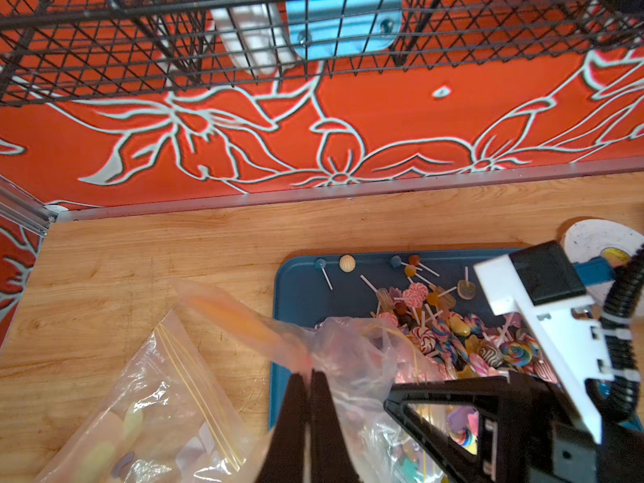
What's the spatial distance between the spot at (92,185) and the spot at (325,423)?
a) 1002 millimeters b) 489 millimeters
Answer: b
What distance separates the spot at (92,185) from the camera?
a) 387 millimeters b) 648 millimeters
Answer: a
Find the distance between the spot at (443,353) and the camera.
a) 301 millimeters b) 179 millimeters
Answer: a
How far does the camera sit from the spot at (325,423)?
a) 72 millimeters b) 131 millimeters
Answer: a
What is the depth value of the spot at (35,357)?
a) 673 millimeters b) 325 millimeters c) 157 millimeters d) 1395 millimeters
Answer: b
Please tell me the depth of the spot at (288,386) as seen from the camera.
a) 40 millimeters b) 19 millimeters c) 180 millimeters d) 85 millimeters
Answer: d
